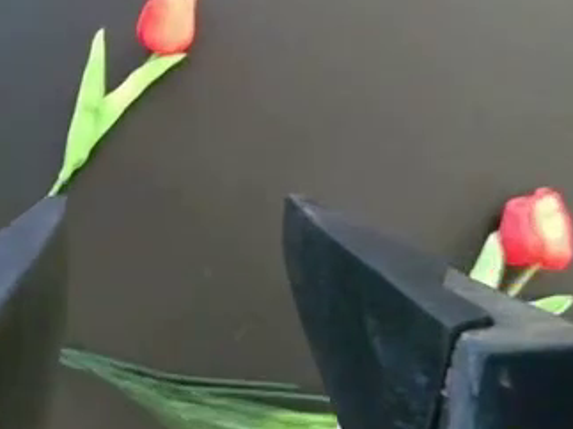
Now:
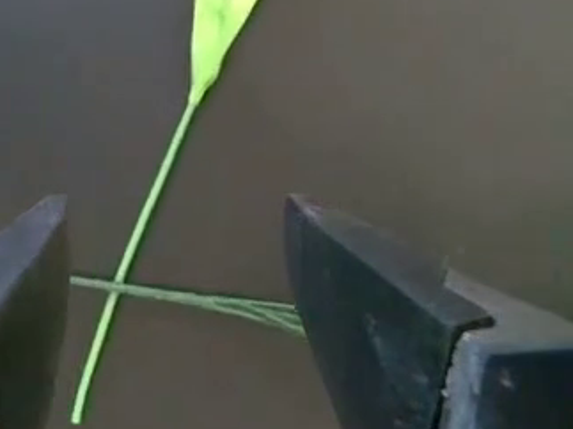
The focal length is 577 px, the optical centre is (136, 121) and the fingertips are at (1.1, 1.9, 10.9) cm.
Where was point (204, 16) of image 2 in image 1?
[83, 111]
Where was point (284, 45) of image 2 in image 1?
[143, 145]
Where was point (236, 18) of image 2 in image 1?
[109, 117]
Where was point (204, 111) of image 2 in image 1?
[71, 186]
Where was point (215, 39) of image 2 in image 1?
[89, 131]
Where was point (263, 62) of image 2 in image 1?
[128, 154]
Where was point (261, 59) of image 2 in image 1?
[127, 151]
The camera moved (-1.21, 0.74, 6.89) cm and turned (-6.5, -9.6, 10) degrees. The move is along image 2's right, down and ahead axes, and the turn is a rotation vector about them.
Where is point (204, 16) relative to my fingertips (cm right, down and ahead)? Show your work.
Same point in image 1: (83, 111)
Lens distortion: small
Corrected for the turn = (83, 111) rotated by (6.5, 9.6, -10) degrees = (173, 46)
Disparity in x = 173 − 204 = -31 px
Pixels from centre = 173 − 136 = 37 px
Depth = (focal length × move right − pixels from centre × move ahead) ÷ disparity = (577 × (-1.21) − 37 × 6.89) ÷ (-31) = (-698.17 − 254.93) ÷ (-31) = -953.1 ÷ (-31) = 30.7 cm
Right of the camera = (x − centre x) × depth ÷ focal length = (204 − 136) × 30.7 ÷ 577 = 3.6 cm
Down from the camera = (y − centre y) × depth ÷ focal length = (16 − 121) × 30.7 ÷ 577 = -5.6 cm
Offset = (right, down, depth) − fingertips = (3.6, -5.6, 30.7) − (1.1, 1.9, 10.9) = (2.5, -7.5, 19.8) cm
Between the fingers? no
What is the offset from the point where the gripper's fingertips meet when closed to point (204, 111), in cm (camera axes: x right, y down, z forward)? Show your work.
Same point in image 1: (71, 186)
Lens distortion: small
Corrected for the turn = (71, 186) rotated by (6.5, 9.6, -10) degrees = (174, 122)
Disparity in x = 174 − 204 = -30 px
Pixels from centre = 174 − 136 = 38 px
Depth = (focal length × move right − pixels from centre × move ahead) ÷ disparity = (577 × (-1.21) − 38 × 6.89) ÷ (-30) = (-698.17 − 261.82) ÷ (-30) = -959.99 ÷ (-30) = 32.0 cm
Right of the camera = (x − centre x) × depth ÷ focal length = (204 − 136) × 32.0 ÷ 577 = 3.8 cm
Down from the camera = (y − centre y) × depth ÷ focal length = (111 − 121) × 32.0 ÷ 577 = -0.6 cm
Offset = (right, down, depth) − fingertips = (3.8, -0.6, 32.0) − (1.1, 1.9, 10.9) = (2.7, -2.5, 21.1) cm
Between the fingers? no
